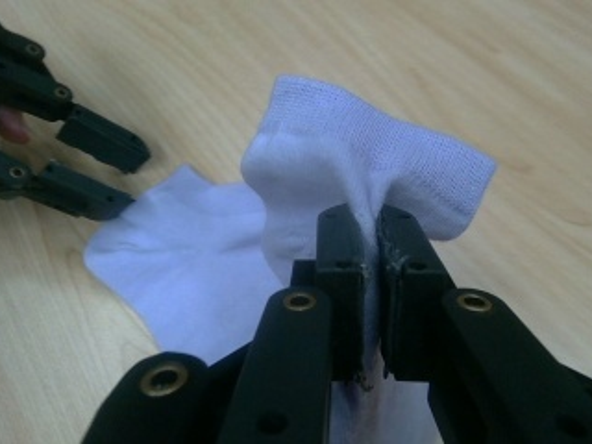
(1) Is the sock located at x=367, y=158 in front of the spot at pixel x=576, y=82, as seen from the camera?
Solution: Yes
